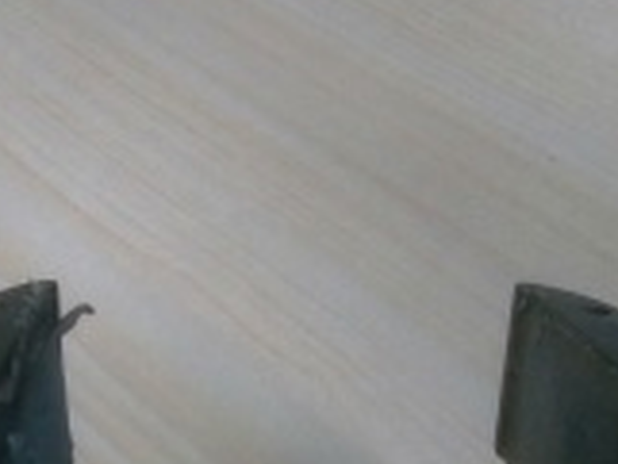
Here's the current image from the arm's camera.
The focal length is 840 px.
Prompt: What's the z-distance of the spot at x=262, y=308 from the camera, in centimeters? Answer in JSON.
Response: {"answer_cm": 15.0}

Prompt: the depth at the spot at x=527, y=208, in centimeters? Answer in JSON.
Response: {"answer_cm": 16.3}

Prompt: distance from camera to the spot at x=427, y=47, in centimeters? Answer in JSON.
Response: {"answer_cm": 18.3}

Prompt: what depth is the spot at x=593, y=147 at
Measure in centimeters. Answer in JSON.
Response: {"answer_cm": 17.1}

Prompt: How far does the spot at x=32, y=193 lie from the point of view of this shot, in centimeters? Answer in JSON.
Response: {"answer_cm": 16.1}

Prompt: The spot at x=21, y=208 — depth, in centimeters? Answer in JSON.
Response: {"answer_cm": 15.9}

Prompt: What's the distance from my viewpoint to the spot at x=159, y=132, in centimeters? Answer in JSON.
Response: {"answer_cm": 17.0}

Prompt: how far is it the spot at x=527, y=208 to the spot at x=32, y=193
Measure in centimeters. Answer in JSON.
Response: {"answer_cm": 9.5}

